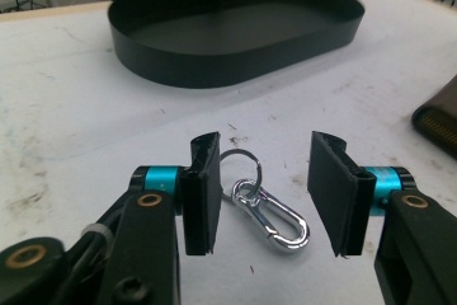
Operator: In the real world, how long is the metal clip located at (249, 201), in centimeters? Round it.
Robot: 5
Operator: Which object lies further away from the lens, the metal clip located at (249, 201) or the tray located at (191, 43)?
Robot: tray
